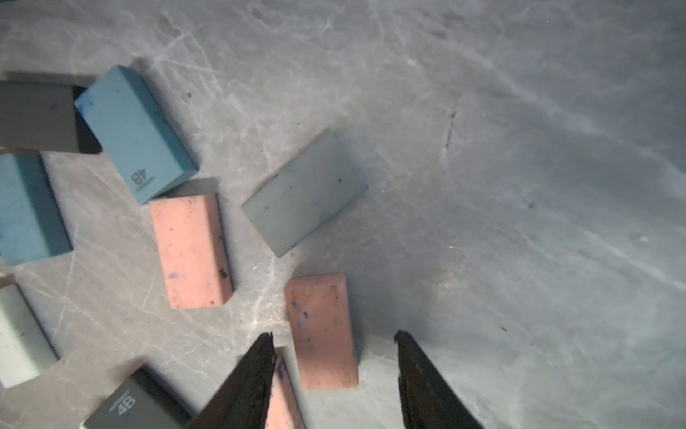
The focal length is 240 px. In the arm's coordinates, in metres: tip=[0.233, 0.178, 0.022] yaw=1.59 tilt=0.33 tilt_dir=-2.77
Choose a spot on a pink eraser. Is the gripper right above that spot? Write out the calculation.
Pink eraser: pixel (187, 225)
Where the gripper would land: (337, 341)
Gap right in the image ≈ -0.061 m
Gap up in the image ≈ 0.043 m
Image right, in the arm's axes = (cos(yaw), sin(yaw)) = (cos(1.59), sin(1.59)) = (-0.019, 1.000)
Image up, in the arm's axes = (-sin(yaw), cos(yaw)) = (-1.000, -0.019)
Move = gap right × image right + gap up × image up = -0.061 × (-0.019, 1.000) + 0.043 × (-1.000, -0.019) = (-0.042, -0.062) m
Target = tip + move = (0.233, 0.178) + (-0.042, -0.062) = (0.191, 0.116) m
Distance to move = √((-0.042)² + (-0.062)²) = 0.075 m
Lined up (within 0.02 m)? 0.075 ≥ 0.02, so no
